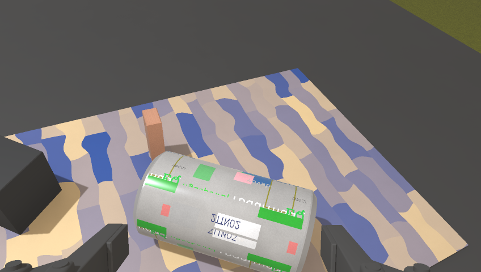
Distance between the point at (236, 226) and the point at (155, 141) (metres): 0.12 metres
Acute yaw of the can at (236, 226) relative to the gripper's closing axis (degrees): 15°
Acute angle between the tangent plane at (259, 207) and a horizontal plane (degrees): 15°
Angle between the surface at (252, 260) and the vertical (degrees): 7°
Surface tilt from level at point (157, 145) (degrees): 90°
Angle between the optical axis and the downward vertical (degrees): 44°
